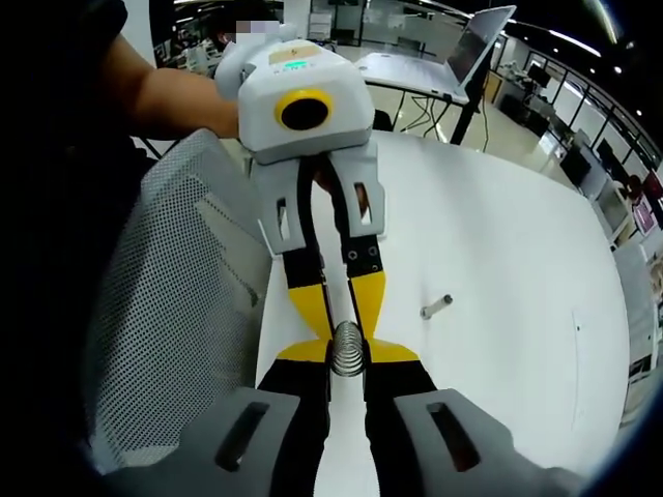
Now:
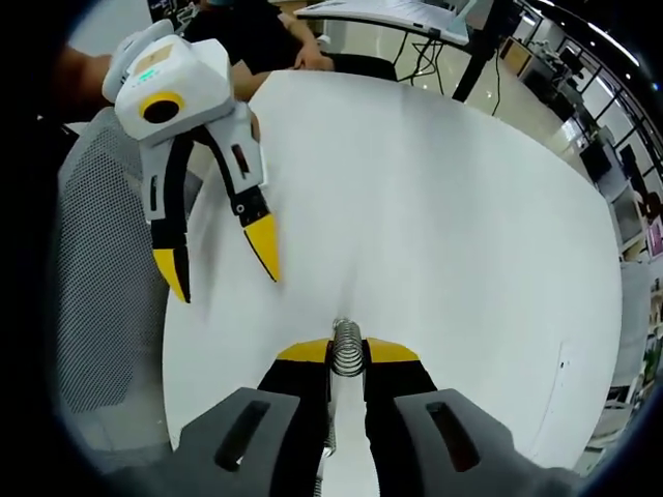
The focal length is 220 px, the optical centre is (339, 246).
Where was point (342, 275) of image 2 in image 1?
[417, 276]
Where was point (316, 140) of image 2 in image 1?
hidden
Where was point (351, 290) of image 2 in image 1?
[425, 285]
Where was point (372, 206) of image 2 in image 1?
[423, 229]
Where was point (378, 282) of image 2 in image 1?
[440, 277]
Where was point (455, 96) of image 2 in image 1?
[452, 141]
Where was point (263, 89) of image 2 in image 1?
hidden
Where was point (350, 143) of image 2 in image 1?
[396, 186]
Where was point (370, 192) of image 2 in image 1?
[419, 219]
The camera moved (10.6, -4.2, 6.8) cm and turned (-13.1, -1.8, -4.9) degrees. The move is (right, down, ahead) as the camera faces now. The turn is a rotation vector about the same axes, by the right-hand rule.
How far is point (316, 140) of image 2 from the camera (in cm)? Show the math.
In image 1: hidden, so can't triangulate
Estimated depth ≈ 25.9 cm
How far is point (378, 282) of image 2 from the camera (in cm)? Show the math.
In image 1: (440, 277)
Lens distortion: too large to triangulate
Estimated depth ≈ 20.6 cm
